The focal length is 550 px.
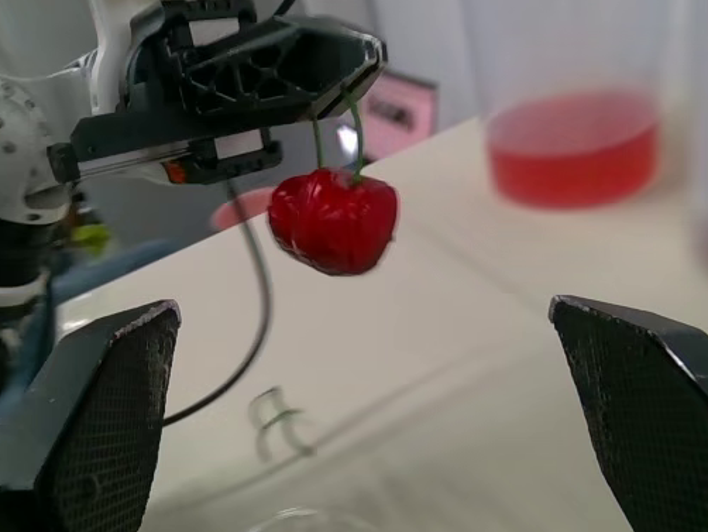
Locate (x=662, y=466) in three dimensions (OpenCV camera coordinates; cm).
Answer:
(4.0, 2.6, 7.4)

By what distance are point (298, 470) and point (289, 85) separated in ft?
0.91

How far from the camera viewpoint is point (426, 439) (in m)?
0.36

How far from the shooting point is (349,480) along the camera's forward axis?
0.35 meters

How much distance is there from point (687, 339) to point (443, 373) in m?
0.34

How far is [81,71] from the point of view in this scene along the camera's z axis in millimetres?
228

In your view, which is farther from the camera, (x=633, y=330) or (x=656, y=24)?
(x=656, y=24)

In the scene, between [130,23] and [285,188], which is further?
[130,23]

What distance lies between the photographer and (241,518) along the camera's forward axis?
1.118 ft

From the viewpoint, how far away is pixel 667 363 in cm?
7.3

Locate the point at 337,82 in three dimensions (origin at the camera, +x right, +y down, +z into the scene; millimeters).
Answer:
(-4, -48, 146)

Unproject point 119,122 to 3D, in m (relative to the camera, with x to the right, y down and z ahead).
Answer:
(-0.074, -0.046, 0.171)

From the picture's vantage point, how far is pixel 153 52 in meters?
0.19

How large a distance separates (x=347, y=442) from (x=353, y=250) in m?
0.26

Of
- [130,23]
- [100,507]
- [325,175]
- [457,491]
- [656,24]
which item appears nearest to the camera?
[100,507]

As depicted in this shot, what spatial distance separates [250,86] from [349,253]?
0.06 metres

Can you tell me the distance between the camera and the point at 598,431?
0.09m

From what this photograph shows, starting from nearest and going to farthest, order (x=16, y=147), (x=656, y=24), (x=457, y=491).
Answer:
(x=16, y=147), (x=457, y=491), (x=656, y=24)

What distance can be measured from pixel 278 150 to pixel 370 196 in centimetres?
7.6

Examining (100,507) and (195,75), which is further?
(195,75)

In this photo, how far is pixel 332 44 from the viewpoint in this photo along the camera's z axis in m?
0.15

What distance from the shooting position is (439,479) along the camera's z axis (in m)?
0.33

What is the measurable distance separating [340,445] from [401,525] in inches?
2.85
